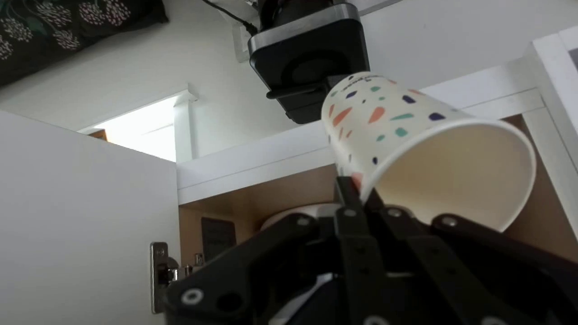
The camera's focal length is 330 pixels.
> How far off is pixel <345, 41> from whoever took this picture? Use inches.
19.2 in, roughly.
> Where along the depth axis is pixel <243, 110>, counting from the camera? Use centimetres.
81.2 cm, roughly.
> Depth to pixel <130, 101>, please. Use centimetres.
94.8 cm.
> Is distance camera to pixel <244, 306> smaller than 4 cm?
Nope.
